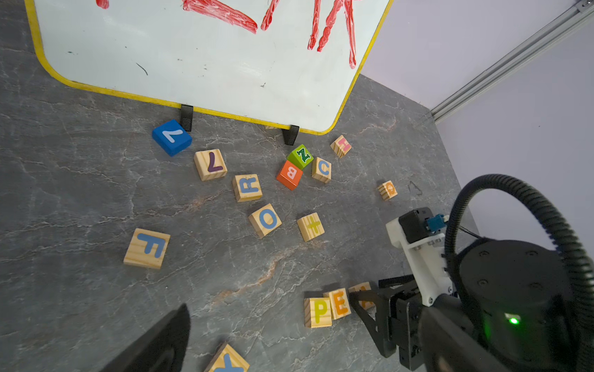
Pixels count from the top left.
camera to the surface at (247, 312) longer than camera to the surface at (71, 352)?
Answer:
Yep.
Give me the range from the camera to the surface at (459, 27). Give it in cm.
Answer:
56.5 cm.
Compute the depth of the surface at (366, 107) in camera coordinates. Give it in cm.
Answer:
56.7 cm.
Is the surface at (392, 334) nearer the camera than the surface at (212, 112) is?
Answer:
Yep.
From the camera, how far is the surface at (18, 44), in cm?
Answer:
24.5 cm.
How far do you reckon the surface at (366, 107) is from the surface at (71, 352), in cm?
Answer:
59.5 cm.
